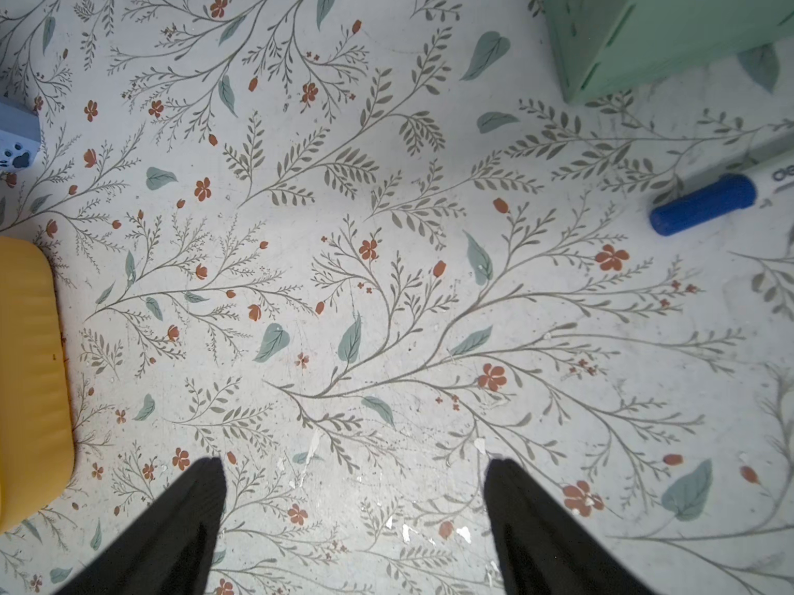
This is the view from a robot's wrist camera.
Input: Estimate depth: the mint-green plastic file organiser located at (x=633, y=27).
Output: It's about 14.2 centimetres away.
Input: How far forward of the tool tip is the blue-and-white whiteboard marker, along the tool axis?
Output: 11.0 centimetres.
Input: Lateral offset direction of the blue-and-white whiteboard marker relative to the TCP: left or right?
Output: Going by the photo, right.
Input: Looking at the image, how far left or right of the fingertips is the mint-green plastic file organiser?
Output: 11.1 centimetres right to line up with the mint-green plastic file organiser.
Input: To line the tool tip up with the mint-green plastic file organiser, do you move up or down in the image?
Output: Go up to aim at the mint-green plastic file organiser.
